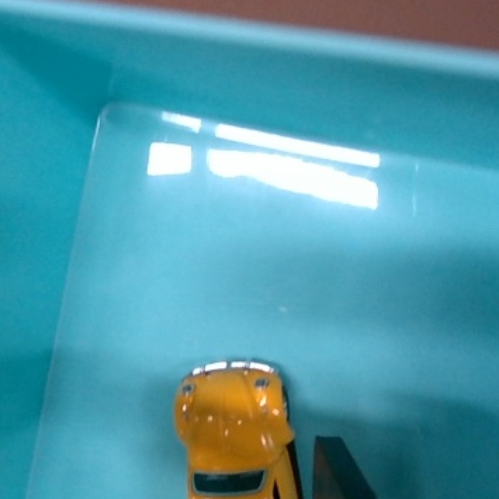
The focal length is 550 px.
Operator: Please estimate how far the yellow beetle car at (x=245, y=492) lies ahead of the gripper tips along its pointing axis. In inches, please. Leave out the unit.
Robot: 1.7
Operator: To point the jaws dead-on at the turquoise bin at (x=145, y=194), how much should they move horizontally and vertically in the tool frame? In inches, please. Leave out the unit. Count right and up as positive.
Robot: (-0.4, 3.3)
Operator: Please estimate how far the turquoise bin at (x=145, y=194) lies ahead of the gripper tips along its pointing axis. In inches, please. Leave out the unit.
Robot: 3.9
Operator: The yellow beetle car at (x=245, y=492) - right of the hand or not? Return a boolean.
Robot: True
